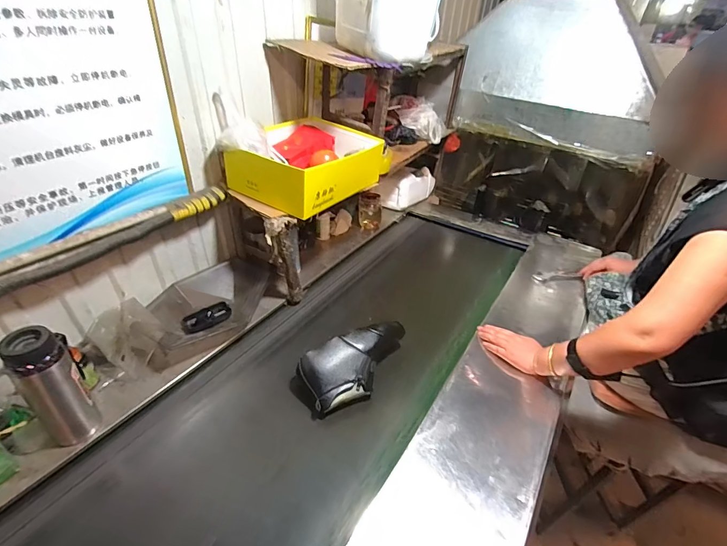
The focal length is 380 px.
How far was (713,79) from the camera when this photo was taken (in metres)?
0.729

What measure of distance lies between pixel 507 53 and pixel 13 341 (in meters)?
1.618

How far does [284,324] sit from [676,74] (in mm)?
1055

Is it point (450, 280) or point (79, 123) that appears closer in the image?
point (79, 123)

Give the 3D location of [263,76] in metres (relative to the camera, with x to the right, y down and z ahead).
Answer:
(-0.274, -0.536, 1.031)

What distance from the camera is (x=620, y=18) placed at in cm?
117.8

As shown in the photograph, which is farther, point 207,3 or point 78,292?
point 78,292

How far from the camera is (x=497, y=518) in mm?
637

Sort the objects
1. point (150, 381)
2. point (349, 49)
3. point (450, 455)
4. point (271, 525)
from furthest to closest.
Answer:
point (349, 49)
point (150, 381)
point (450, 455)
point (271, 525)

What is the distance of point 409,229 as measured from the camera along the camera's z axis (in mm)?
1613

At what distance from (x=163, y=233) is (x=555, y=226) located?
156.0 centimetres

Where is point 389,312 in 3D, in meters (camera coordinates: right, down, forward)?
(0.079, 0.119, 1.130)

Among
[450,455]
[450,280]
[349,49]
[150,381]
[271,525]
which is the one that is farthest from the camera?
[450,280]

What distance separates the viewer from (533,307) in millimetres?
1122

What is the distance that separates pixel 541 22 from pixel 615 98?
0.360m

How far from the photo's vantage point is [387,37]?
35.68 inches

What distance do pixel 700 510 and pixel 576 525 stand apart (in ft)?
1.778

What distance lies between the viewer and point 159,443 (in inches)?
30.86

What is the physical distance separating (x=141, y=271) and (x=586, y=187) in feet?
5.207

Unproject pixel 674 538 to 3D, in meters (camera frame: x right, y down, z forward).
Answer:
(1.124, 0.959, 1.363)

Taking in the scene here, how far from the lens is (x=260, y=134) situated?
3.046 feet

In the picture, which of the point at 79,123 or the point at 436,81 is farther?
the point at 436,81

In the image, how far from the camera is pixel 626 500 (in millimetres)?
1509
